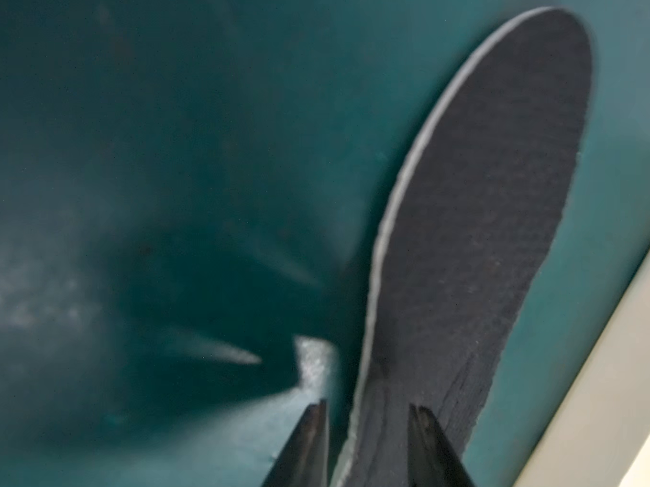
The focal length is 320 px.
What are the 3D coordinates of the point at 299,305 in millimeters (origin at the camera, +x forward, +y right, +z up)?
(94, -6, -17)

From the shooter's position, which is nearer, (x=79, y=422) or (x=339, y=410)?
(x=79, y=422)

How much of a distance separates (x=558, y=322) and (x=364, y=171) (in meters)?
0.136

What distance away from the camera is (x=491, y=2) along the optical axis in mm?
86

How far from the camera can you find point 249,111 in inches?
2.95

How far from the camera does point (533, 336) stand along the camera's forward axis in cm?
14.3

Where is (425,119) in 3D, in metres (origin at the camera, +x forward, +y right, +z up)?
(0.089, 0.029, 0.033)

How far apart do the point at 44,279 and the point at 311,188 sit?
0.186ft

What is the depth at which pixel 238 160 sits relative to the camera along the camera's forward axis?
77 millimetres

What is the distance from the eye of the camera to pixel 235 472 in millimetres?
103

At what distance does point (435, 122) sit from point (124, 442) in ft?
0.368

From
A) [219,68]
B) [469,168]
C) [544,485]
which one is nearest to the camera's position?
[219,68]

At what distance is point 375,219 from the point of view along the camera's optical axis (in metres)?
0.094

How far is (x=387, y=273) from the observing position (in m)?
0.093

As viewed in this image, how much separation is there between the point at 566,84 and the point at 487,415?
0.457 ft

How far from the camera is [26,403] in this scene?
0.078 metres

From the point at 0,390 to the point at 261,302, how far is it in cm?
5.3

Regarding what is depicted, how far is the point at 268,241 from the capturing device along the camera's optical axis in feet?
0.279

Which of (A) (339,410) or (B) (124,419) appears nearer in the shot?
(B) (124,419)

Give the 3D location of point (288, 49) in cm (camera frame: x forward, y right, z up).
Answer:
(7.3, -0.8, 4.0)

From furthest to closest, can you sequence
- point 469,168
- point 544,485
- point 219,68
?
point 544,485 → point 469,168 → point 219,68

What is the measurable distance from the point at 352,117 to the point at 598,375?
19.4 cm

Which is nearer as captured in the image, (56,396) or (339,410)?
(56,396)
